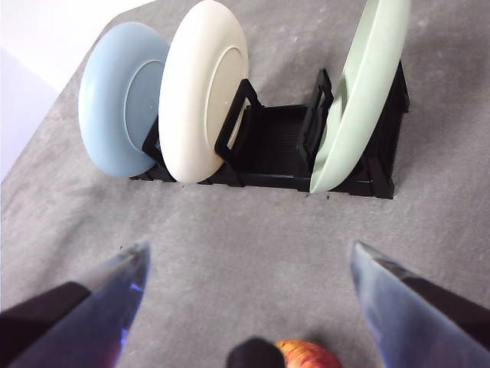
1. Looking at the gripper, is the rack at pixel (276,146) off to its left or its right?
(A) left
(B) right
(B)
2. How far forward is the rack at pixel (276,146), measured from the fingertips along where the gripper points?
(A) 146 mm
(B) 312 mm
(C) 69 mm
(B)
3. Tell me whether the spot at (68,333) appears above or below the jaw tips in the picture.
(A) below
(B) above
(A)
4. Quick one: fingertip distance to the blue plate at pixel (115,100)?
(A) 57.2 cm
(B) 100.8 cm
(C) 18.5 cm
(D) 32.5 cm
(D)
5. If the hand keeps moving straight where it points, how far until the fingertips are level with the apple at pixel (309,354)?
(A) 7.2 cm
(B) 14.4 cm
(A)
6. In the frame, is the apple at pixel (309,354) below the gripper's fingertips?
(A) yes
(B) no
(A)
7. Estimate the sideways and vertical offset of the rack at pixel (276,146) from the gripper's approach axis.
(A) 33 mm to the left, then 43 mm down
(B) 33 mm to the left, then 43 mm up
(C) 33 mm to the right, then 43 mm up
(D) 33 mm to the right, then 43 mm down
(D)
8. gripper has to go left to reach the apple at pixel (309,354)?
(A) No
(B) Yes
(A)
